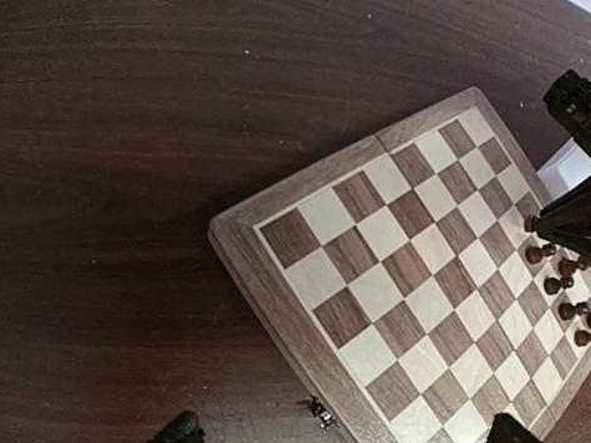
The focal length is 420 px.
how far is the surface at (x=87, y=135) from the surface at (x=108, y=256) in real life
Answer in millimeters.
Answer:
Just about 93 mm.
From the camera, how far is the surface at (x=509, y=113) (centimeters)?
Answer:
Close to 40.3 cm.
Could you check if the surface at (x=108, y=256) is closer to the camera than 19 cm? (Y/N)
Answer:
N
